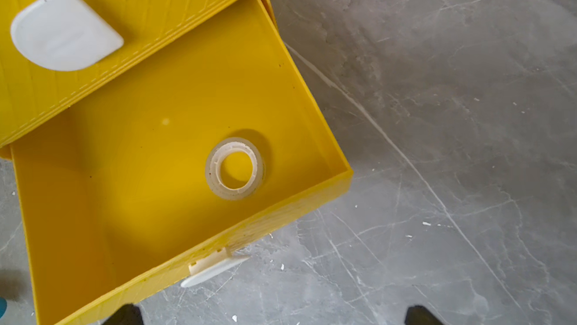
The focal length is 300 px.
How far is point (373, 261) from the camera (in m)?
0.249
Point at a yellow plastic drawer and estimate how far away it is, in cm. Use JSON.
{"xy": [124, 214], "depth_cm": 22.5}
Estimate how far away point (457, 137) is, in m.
0.259
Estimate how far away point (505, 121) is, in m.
0.254
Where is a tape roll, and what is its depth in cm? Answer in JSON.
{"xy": [233, 145], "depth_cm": 21.0}
